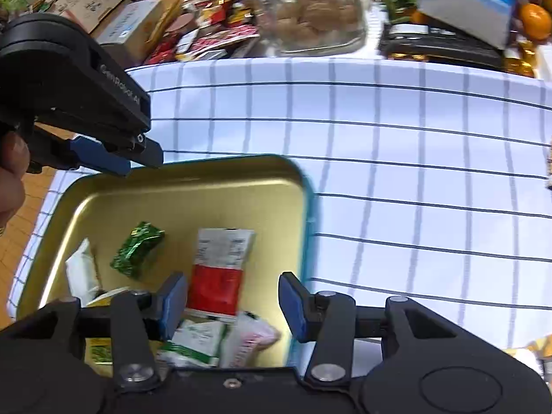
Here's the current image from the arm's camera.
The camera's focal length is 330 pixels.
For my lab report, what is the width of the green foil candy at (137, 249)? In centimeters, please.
Close to 2.8 centimeters.

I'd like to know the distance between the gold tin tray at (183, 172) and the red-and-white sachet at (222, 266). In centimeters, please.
Looks like 10.7 centimeters.

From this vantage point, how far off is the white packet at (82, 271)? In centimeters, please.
It's about 30.7 centimeters away.

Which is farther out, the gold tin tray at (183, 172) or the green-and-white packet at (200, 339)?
Farther: the gold tin tray

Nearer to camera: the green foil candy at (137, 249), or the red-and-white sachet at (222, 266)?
The closer one is the red-and-white sachet.

